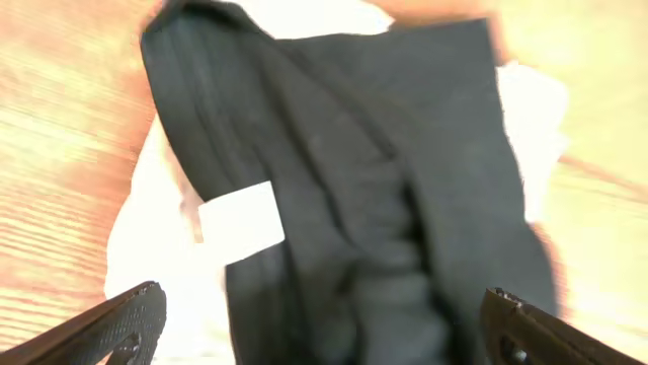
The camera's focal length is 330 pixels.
Operator: Which one's closer to my fingers, the black garment at (x=354, y=118) or the small white tag at (x=241, y=227)?
(1) the black garment
(2) the small white tag
Robot: 2
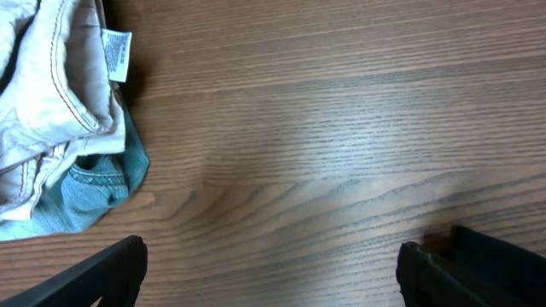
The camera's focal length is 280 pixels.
Operator: Which one's closer to my fingers, the light blue garment at (x=103, y=178) or the small white tag at (x=116, y=39)?
(1) the light blue garment
(2) the small white tag
Robot: 1
